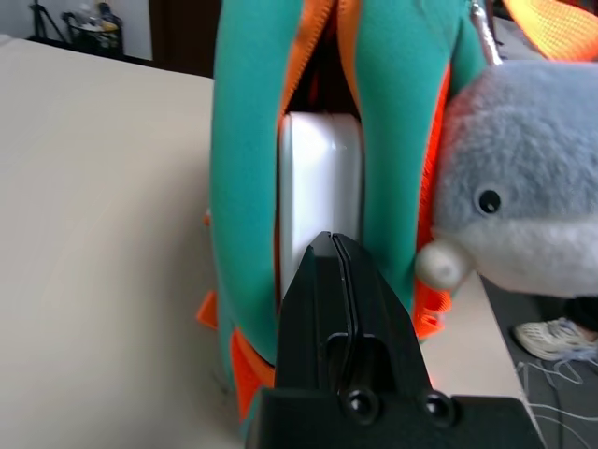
### Camera distance of the pencil case located at (318, 186)?
~13.0 cm

### The spot at pixel (367, 34) to the pencil case located at (318, 186), how far?
~5.0 cm

### For the spot at pixel (380, 23) and the spot at pixel (387, 320), whose distance to the camera is larger?
the spot at pixel (380, 23)

### Of the spot at pixel (282, 396) and the spot at pixel (259, 192), which sits deeper in the scene?
the spot at pixel (259, 192)

